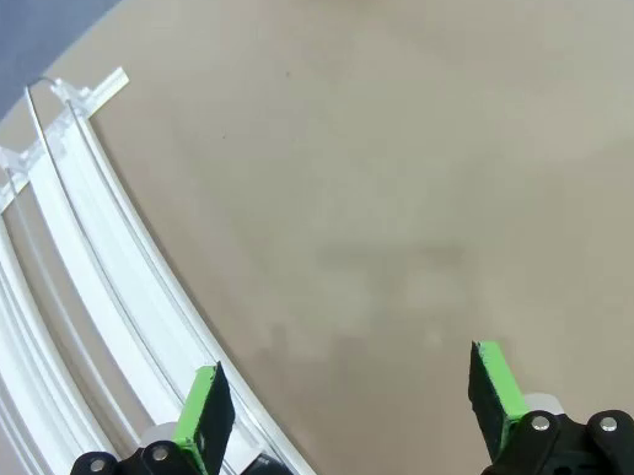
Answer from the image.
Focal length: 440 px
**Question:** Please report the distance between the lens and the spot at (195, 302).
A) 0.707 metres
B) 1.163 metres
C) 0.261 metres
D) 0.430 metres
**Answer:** C

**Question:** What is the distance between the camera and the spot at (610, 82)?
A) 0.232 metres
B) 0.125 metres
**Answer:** A

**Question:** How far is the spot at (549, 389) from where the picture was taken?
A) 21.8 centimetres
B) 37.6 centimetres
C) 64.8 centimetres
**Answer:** A

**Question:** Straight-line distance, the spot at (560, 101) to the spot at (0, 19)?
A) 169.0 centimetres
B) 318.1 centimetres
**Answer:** A

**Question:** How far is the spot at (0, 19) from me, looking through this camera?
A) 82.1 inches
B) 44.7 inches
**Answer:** B

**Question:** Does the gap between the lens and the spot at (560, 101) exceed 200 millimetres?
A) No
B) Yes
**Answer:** B

